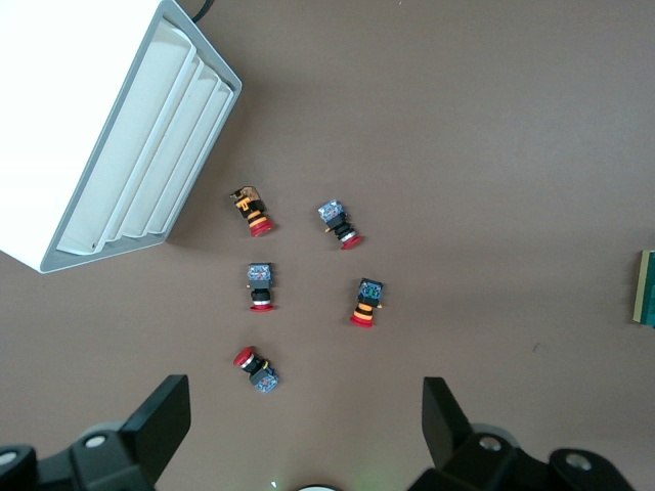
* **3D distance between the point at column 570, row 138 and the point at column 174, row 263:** 67 cm
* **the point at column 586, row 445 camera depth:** 69 cm
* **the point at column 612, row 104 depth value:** 62 cm
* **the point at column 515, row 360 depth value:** 67 cm
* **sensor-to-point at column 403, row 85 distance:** 62 cm
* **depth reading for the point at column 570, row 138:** 63 cm
